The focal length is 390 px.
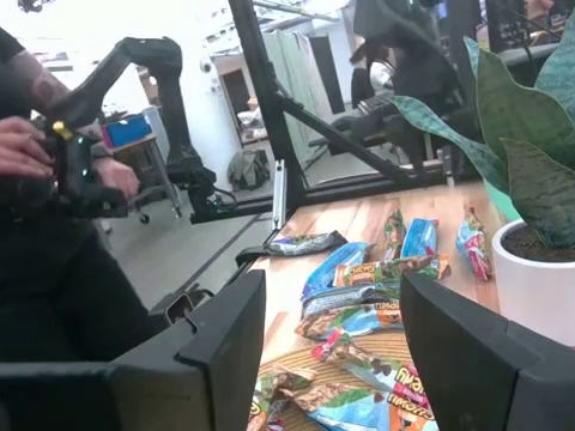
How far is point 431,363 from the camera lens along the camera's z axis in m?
0.086

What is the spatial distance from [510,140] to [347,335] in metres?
0.223

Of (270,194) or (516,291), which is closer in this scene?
(516,291)

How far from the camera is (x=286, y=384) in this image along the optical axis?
0.326 metres

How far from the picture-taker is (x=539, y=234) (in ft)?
0.874

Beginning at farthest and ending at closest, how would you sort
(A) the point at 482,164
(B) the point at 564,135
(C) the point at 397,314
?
(C) the point at 397,314, (A) the point at 482,164, (B) the point at 564,135

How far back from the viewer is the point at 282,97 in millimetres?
754

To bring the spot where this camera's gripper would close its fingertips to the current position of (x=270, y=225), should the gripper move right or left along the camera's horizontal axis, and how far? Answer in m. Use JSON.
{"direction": "left", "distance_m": 0.047}

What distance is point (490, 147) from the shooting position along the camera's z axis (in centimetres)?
25.2

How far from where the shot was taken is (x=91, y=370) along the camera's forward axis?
0.117 ft

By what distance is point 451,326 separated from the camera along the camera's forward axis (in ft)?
0.251

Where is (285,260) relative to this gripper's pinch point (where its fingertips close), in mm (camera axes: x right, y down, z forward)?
(-15, 50, 492)

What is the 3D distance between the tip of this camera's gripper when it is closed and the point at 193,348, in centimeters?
5.4

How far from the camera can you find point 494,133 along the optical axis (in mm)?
246

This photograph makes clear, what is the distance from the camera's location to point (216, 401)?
63 mm

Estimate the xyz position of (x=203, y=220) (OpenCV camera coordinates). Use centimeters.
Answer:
(-20.1, 1.3, 94.0)

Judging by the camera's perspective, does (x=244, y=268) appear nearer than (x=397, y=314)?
No

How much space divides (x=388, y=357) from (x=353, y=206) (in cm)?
43.5

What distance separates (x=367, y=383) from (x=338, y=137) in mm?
550

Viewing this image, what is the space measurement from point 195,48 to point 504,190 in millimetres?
4625

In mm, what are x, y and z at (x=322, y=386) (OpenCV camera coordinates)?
(28, 136, 308)

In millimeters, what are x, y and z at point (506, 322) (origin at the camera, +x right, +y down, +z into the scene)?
(42, 20, 72)

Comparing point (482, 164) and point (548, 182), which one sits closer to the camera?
point (548, 182)

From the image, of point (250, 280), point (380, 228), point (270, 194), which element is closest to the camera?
point (250, 280)

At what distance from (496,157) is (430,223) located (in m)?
0.263

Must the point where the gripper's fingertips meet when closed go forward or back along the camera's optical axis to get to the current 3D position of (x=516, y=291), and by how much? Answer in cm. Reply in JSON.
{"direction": "forward", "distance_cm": 16.7}

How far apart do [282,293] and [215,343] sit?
0.447 meters
